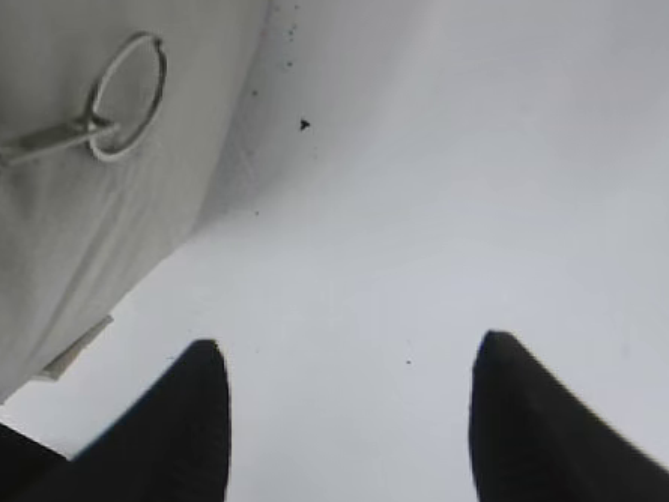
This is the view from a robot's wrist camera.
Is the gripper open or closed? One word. Open
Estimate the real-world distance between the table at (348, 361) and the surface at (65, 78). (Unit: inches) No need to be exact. 6 inches
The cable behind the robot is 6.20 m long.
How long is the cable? The cable is 6.20 m long.
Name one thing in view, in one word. Ring
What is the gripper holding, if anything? The gripper isn't holding anything.
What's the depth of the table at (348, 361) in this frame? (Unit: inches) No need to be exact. 10 inches
